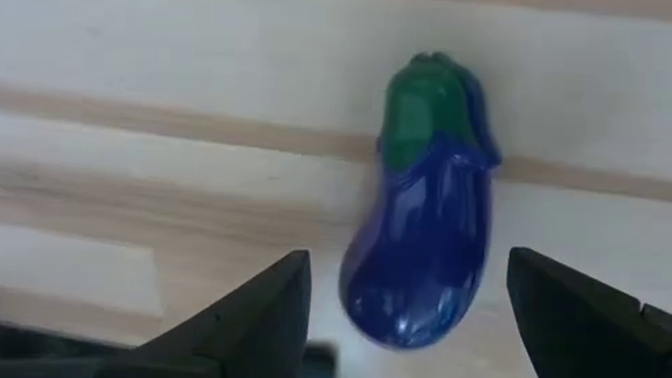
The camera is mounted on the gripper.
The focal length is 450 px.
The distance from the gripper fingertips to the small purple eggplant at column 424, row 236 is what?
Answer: 12mm.
